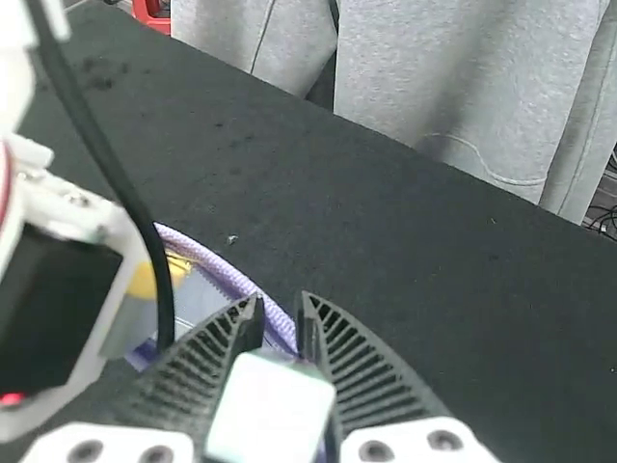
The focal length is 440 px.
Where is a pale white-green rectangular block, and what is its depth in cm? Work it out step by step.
Position in the image: (266, 405)
Edge pixels: (222, 396), (323, 434)
Apparent size = √((323 − 222)² + (434 − 396)²) = 108 px
Real size ≈ 2.0 cm
Depth = focal length × real size ÷ apparent size = 440 × 2.0 ÷ 108 = 8.1 cm
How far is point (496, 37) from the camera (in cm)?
48.8
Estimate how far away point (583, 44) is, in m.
0.464
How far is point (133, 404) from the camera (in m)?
0.085
